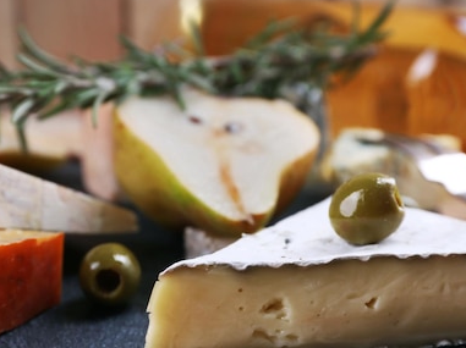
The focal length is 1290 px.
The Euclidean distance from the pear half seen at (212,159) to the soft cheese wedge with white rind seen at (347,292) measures 9cm.
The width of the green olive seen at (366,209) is 2cm.
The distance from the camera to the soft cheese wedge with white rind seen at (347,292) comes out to 33cm.
